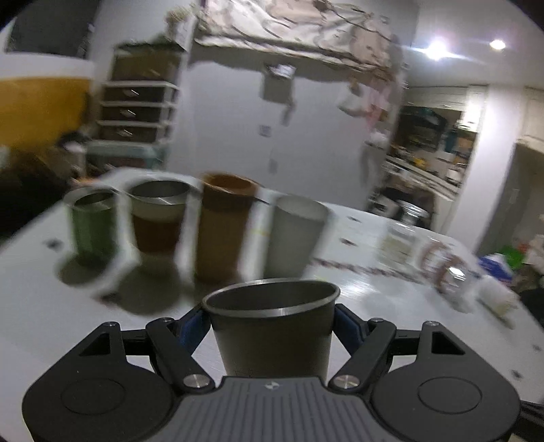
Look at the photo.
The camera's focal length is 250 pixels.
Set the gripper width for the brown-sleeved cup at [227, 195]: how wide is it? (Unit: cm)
5.0 cm
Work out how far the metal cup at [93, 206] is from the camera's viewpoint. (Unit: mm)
239 mm
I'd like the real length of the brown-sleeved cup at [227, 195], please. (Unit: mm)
131 mm
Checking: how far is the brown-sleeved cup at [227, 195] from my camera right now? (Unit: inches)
9.9 in
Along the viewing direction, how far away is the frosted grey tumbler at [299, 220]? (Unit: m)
0.259 m
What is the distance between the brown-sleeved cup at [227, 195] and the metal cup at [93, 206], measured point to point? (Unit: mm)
162 mm
